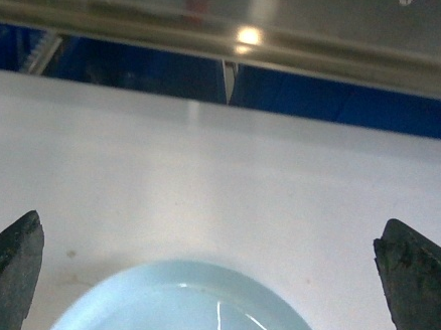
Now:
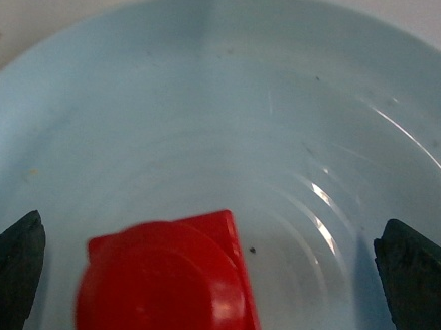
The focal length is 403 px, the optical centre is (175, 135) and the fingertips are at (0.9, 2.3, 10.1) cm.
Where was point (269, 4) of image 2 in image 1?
[224, 271]
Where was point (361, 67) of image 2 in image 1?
[264, 310]
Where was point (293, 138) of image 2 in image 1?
out of view
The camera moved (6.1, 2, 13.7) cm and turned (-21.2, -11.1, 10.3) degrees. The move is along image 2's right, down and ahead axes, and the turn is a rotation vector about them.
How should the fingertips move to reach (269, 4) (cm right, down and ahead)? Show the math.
Same point in image 1: (224, 271)
Lens distortion: small
Without the rotation = (224, 271) rotated by (21.2, 11.1, -10.3) degrees = (313, 102)
Parallax in y = 102 - 4 = 98 px
Pixels from centre = 102 - 135 = -33 px
Depth = (focal length * move down - pixels from centre * move ahead) / parallax = (403 * 2 - (-33) * 13.7) / 98 = (806 - (-452.1)) / 98 = 1258.1 / 98 = 12.8 cm
Right of the camera = (x - centre x) * depth / focal length = (269 - 175) * 12.8 / 403 = 3.0 cm
Down from the camera = (y - centre y) * depth / focal length = (4 - 135) * 12.8 / 403 = -4.2 cm
Offset = (right, down, depth) - fingertips = (3.0, -4.2, 12.8) - (0.9, 2.3, 10.1) = (2.1, -6.5, 2.7) cm
If I closed now, would that point be between the fingertips? no
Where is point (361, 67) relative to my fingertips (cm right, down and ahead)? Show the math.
Same point in image 1: (264, 310)
Lens distortion: small
Without the rotation = (264, 310) rotated by (21.2, 11.1, -10.3) degrees = (357, 132)
Parallax in y = 132 - 67 = 65 px
Pixels from centre = 132 - 135 = -3 px
Depth = (focal length * move down - pixels from centre * move ahead) / parallax = (403 * 2 - (-3) * 13.7) / 65 = (806 - (-41.1)) / 65 = 847.1 / 65 = 13.0 cm
Right of the camera = (x - centre x) * depth / focal length = (361 - 175) * 13.0 / 403 = 6.0 cm
Down from the camera = (y - centre y) * depth / focal length = (67 - 135) * 13.0 / 403 = -2.2 cm
Offset = (right, down, depth) - fingertips = (6.0, -2.2, 13.0) - (0.9, 2.3, 10.1) = (5.1, -4.5, 2.9) cm
If I closed now, would that point be between the fingertips? no
